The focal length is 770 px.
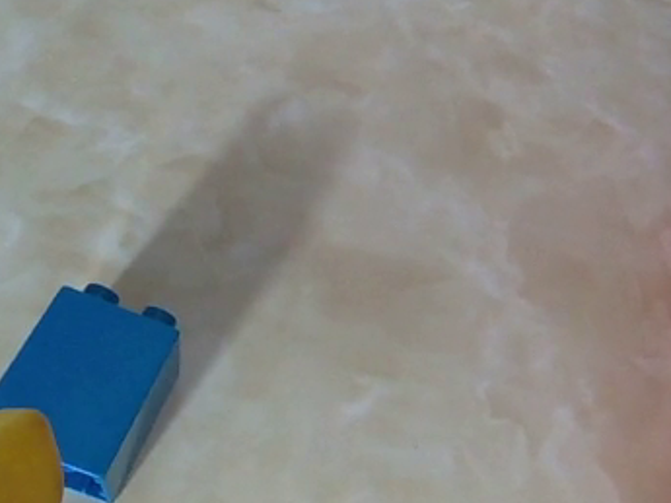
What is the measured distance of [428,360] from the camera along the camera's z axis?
9.59 inches

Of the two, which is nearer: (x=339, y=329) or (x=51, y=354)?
(x=51, y=354)

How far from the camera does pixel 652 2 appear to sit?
34.7cm

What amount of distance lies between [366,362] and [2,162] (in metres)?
0.130

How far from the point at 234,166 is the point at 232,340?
0.204 ft

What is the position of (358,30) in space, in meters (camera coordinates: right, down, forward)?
(0.009, -0.089, 0.304)

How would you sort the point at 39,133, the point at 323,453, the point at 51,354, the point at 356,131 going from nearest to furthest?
the point at 51,354 → the point at 323,453 → the point at 39,133 → the point at 356,131

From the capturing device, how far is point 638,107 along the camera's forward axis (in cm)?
31.2

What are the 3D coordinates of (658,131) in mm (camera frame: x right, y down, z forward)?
(136, -50, 307)

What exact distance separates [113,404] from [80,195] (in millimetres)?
84

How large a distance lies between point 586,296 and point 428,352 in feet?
0.208

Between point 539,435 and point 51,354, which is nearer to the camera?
point 51,354

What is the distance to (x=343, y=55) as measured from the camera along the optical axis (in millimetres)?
296

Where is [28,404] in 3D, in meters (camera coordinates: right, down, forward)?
(-0.069, 0.034, 0.188)

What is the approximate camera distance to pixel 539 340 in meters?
0.253

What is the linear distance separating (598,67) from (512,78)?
0.146 ft

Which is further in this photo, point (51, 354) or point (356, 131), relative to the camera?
point (356, 131)

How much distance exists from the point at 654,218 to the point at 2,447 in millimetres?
254

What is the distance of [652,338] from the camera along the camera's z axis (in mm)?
260

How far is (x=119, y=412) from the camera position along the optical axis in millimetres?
191

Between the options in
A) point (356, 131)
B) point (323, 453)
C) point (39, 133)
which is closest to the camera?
point (323, 453)

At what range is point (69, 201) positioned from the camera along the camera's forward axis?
0.816 feet

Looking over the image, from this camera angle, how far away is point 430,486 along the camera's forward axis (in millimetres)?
226
